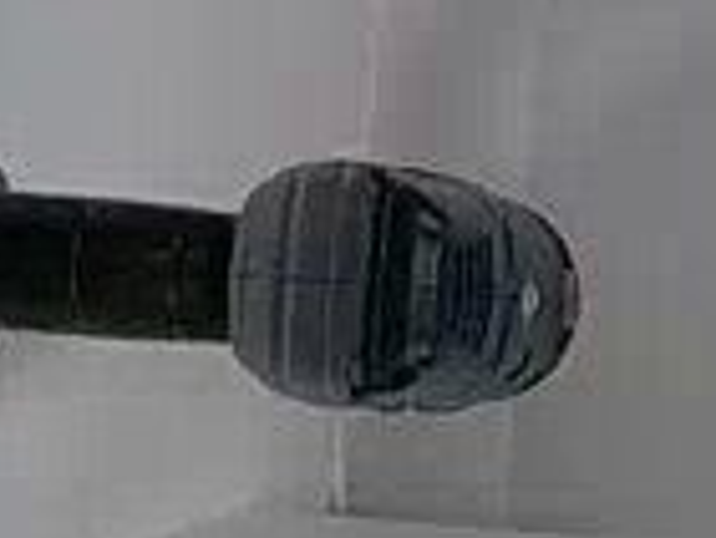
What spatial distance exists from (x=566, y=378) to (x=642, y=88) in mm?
272

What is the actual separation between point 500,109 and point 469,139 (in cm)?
3.9

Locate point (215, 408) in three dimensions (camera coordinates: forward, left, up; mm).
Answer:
(610, 73, -75)

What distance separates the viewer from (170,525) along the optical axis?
1.791ft

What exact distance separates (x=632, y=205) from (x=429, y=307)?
0.81 meters

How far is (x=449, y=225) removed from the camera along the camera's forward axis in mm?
192

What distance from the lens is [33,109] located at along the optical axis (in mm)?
380

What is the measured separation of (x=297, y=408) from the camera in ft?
2.63

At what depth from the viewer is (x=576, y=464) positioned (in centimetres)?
93.8

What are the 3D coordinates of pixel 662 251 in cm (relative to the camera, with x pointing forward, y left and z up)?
(95.1, -27.3, 1.6)

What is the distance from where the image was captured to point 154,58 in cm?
48.8

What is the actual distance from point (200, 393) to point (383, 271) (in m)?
0.41

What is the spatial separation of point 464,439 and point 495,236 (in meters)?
0.77

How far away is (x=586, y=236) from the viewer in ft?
3.15

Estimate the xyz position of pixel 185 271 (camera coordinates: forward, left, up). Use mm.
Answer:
(224, 33, -1)

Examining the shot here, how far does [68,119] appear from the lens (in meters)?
0.41

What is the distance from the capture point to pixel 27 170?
1.249 ft
